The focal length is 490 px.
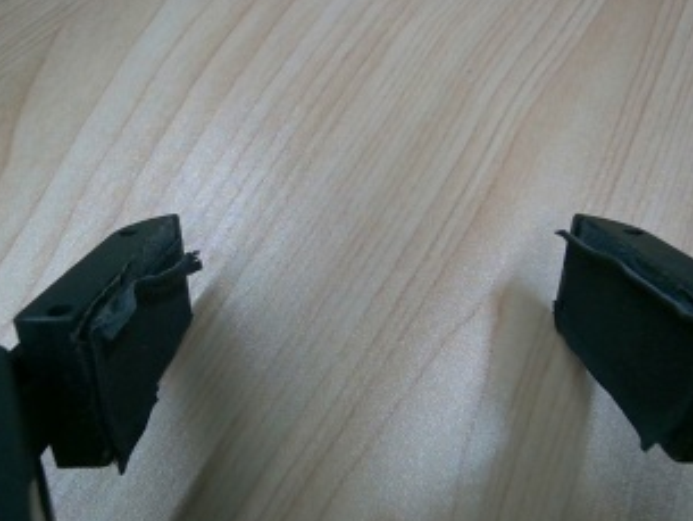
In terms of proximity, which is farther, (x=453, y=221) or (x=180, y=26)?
(x=180, y=26)

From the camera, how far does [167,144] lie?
0.119 m

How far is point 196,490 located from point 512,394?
0.061 metres

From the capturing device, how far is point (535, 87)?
128 mm

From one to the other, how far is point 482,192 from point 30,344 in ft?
0.305

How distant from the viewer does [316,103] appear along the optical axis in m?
0.125

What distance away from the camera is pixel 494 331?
101 millimetres

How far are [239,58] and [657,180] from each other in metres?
0.109

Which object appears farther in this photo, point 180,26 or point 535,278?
point 180,26

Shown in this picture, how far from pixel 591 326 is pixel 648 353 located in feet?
0.038

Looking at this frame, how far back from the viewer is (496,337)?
0.100m

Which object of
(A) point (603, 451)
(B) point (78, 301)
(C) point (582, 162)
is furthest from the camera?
(C) point (582, 162)

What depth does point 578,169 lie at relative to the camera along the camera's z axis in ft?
0.387

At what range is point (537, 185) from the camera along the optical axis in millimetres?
116

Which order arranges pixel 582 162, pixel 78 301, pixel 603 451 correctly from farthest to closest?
pixel 582 162
pixel 603 451
pixel 78 301

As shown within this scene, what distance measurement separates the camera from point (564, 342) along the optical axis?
0.329 ft

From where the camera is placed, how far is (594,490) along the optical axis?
0.291ft

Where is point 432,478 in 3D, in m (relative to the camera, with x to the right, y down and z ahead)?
(0.016, 0.039, 0.089)

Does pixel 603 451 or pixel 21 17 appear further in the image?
pixel 21 17

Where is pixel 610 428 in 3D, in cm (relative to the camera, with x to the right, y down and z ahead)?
(5.0, 3.2, 9.3)

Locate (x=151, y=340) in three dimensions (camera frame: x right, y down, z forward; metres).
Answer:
(-0.031, 0.012, 0.077)

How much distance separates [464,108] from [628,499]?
9.2cm
